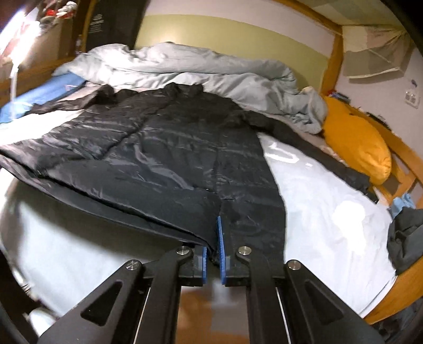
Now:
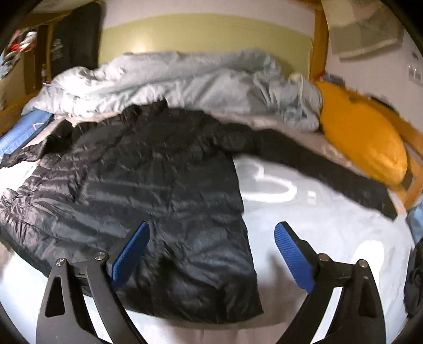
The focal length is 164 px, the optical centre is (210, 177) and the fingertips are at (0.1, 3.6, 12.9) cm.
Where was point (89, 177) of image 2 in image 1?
[149, 123]
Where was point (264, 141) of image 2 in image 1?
[278, 126]
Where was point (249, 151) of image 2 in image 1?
[268, 131]
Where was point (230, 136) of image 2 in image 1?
[255, 117]
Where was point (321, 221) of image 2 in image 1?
[315, 179]
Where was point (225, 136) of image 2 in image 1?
[252, 116]
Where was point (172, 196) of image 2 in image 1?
[219, 145]
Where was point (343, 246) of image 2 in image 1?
[331, 198]
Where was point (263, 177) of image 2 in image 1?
[276, 148]
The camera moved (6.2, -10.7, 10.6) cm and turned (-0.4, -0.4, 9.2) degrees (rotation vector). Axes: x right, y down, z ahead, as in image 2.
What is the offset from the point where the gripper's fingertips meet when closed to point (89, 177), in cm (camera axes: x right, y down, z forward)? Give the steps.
In image 1: (149, 123)
Lens distortion: too large to triangulate
Depth: about 24.1 cm
Right of the camera: about -22.3 cm
Down from the camera: about 0.1 cm
Offset = (right, down, depth) - fingertips = (-22.3, 0.1, 24.1) - (0.1, 3.6, 12.9) = (-22.4, -3.5, 11.2) cm
Between the fingers? no
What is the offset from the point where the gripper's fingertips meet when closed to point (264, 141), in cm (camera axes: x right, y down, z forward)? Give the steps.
In image 1: (278, 126)
Lens distortion: too large to triangulate
Depth: about 33.0 cm
Right of the camera: about 11.6 cm
Down from the camera: about -7.6 cm
Offset = (right, down, depth) - fingertips = (11.6, -7.6, 33.0) - (0.1, 3.6, 12.9) = (11.5, -11.2, 20.1) cm
Between the fingers? no
